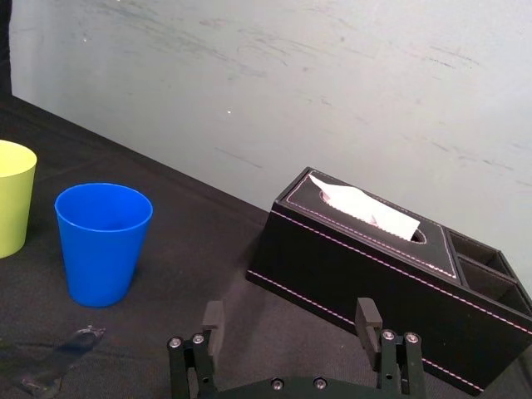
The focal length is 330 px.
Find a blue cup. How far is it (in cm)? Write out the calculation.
Location: (104, 218)
Endpoints: (99, 183), (119, 300)
Span in pixels = sqrt((119 - 99)^2 + (300 - 183)^2) = 119 px
Actual span: about 9.5 cm
Distance = focal length * actual span / span in pixels = 330 * 9.5 / 119 = 26.3 cm
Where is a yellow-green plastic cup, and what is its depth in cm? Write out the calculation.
Location: (17, 158)
Endpoints: (18, 144), (18, 250)
Span in pixels = 250 - 144 = 106 px
Actual span: about 8.9 cm
Distance = focal length * actual span / span in pixels = 330 * 8.9 / 106 = 27.7 cm
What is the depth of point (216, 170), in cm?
77.5
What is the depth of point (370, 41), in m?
0.578
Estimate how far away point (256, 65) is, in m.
0.658
